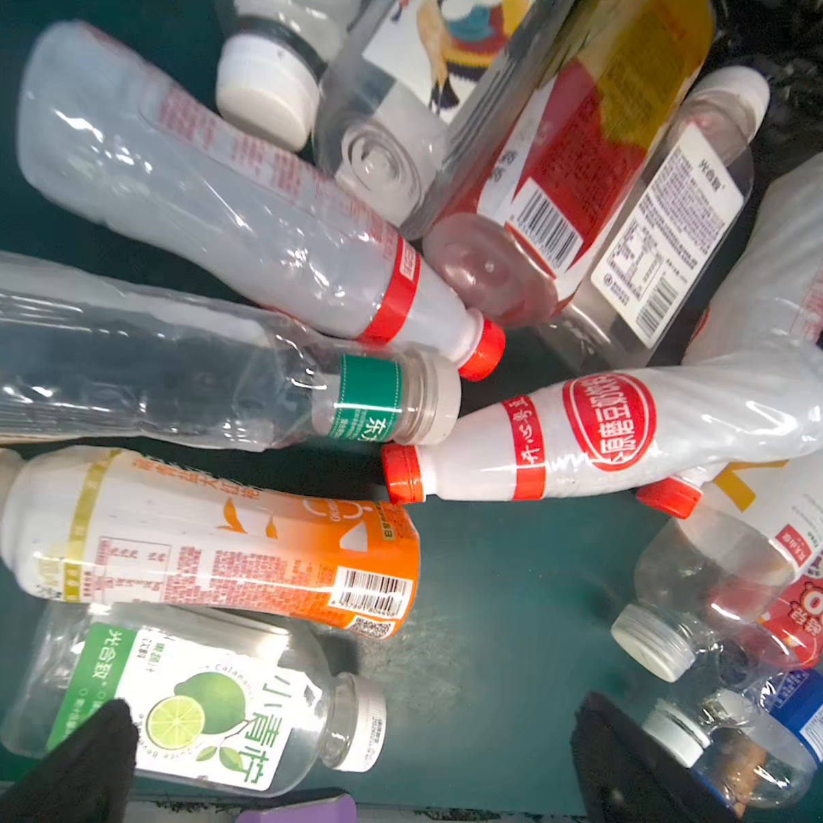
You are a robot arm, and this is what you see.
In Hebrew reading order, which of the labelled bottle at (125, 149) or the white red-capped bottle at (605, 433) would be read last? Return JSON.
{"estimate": "the labelled bottle"}
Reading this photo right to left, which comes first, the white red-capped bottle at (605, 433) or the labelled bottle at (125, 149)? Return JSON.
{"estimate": "the white red-capped bottle"}
